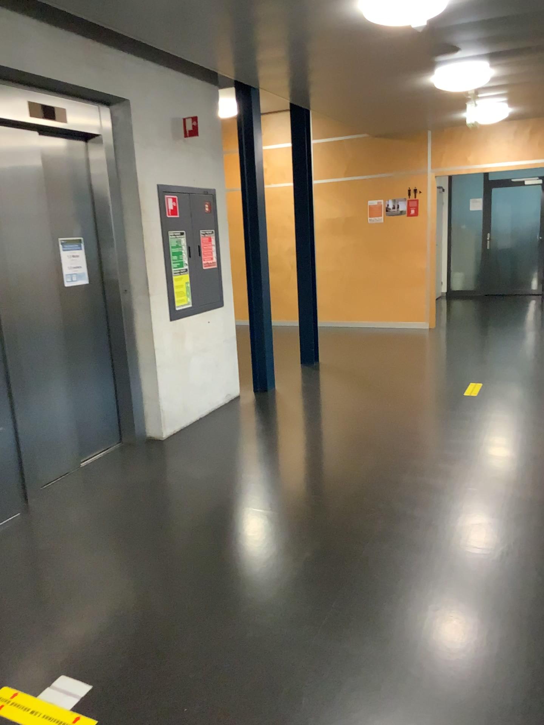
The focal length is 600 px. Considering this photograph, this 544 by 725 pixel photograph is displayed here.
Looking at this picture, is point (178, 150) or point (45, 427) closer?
point (45, 427)

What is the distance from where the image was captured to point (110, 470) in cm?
381

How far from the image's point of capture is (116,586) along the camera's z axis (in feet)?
8.30

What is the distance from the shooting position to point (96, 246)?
13.2ft

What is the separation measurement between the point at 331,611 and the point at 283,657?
1.01 feet

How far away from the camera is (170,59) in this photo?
13.5 ft

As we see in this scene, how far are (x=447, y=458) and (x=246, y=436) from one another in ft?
4.67

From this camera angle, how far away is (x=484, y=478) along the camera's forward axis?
3.39 metres

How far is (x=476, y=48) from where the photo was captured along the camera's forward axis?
388 cm

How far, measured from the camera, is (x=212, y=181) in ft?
16.2

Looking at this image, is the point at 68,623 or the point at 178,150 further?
the point at 178,150

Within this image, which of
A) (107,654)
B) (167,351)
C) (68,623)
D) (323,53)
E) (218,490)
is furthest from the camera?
(167,351)

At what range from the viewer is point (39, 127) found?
3.45 m

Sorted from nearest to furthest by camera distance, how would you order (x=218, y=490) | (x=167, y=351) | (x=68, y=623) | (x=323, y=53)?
(x=68, y=623)
(x=218, y=490)
(x=323, y=53)
(x=167, y=351)

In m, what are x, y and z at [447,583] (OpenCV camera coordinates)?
(0.71, 0.92, 2.43)

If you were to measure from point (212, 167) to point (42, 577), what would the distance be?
11.3 feet

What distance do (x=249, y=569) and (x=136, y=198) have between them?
8.48ft

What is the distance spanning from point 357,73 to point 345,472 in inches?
116

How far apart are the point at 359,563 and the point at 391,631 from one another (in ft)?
1.50

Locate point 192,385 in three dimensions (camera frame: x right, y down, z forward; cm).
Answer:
(-62, 24, 477)

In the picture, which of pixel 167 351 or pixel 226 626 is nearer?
pixel 226 626

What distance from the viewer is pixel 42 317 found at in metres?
3.56

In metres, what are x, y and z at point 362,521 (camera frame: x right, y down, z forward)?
(0.46, 0.83, 2.98)
